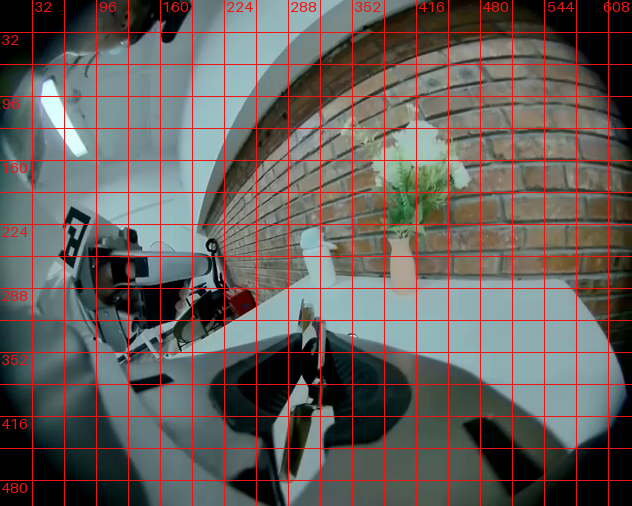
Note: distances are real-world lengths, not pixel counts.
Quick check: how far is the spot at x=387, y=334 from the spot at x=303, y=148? 55.4 centimetres
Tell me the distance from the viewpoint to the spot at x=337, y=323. 29.0 centimetres
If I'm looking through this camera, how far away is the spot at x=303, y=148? 42.9 centimetres
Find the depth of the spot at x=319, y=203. 47.0 centimetres
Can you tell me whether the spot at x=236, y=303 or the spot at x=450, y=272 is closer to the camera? the spot at x=450, y=272
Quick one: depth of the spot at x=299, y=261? 65.3 centimetres
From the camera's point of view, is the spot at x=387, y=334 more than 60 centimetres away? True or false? false
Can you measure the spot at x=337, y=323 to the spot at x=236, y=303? 126.9 centimetres
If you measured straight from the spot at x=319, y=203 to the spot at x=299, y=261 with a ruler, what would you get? 28.1 centimetres
